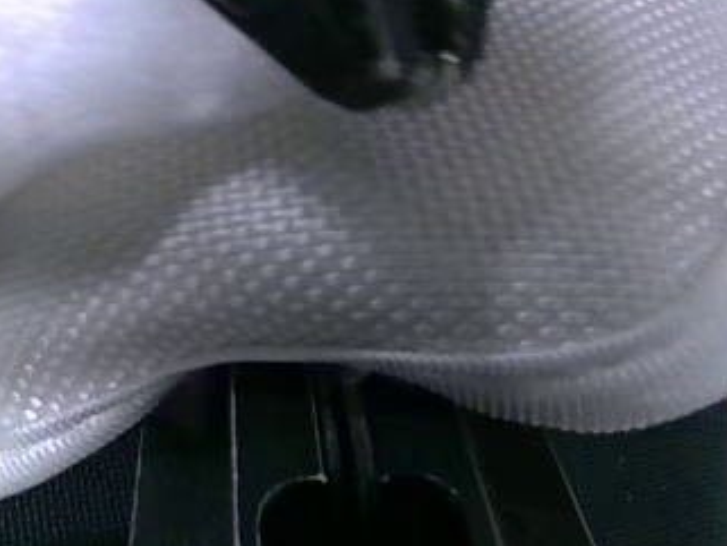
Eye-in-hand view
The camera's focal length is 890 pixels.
Operator: Which of these is closer to the viewer: the point at (225, 82) or the point at (66, 497)?
Robot: the point at (225, 82)
Operator: Along the viewing direction, how far away is the point at (243, 89)? Answer in centimetres. Roughly is fine.
Robot: about 6 cm
Operator: How far off is the point at (211, 216) from whoever took this picture? Answer in centimetres. Roughly is fine.
Robot: about 6 cm
Operator: Where along the depth axis is the point at (589, 350), counting from the camera? Answer in centimetres. Roughly is fine.
Robot: about 7 cm
